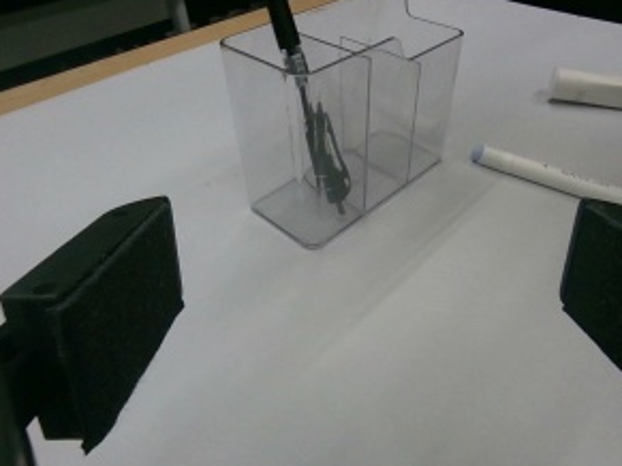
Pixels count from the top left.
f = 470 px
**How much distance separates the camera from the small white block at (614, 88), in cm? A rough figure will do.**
The depth is 35cm.

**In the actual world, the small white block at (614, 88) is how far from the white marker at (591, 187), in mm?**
It comes to 133mm.

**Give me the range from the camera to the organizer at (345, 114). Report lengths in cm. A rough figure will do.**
It's roughly 22cm from the lens.

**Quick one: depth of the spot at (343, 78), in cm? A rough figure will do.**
That's 21cm.

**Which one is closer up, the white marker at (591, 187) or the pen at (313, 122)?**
The pen is nearer the lens.

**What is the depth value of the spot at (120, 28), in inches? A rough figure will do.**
Roughly 65in from the viewpoint.

